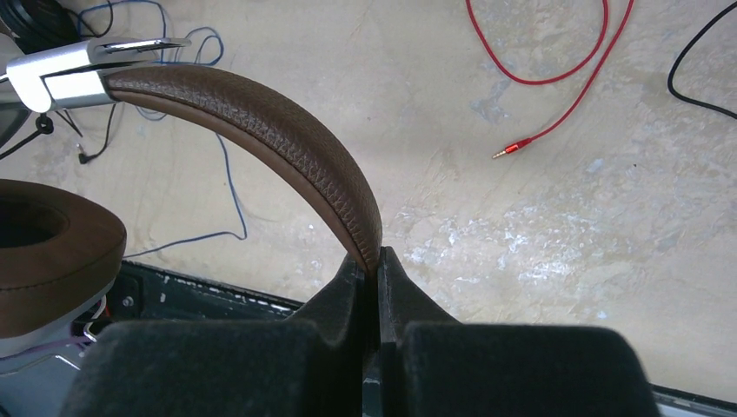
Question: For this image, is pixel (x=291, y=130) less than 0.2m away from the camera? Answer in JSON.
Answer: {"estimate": true}

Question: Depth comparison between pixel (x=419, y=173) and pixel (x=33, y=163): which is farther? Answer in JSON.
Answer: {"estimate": "pixel (x=33, y=163)"}

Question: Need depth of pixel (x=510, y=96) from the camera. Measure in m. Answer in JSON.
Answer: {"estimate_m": 0.355}

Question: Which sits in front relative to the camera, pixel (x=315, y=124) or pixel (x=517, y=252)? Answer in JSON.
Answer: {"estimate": "pixel (x=315, y=124)"}

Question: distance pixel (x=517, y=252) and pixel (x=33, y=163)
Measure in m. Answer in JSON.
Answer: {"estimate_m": 0.658}

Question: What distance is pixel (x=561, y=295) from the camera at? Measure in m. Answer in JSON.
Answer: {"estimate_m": 0.380}

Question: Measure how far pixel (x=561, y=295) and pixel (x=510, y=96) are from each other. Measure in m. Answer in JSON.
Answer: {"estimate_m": 0.204}

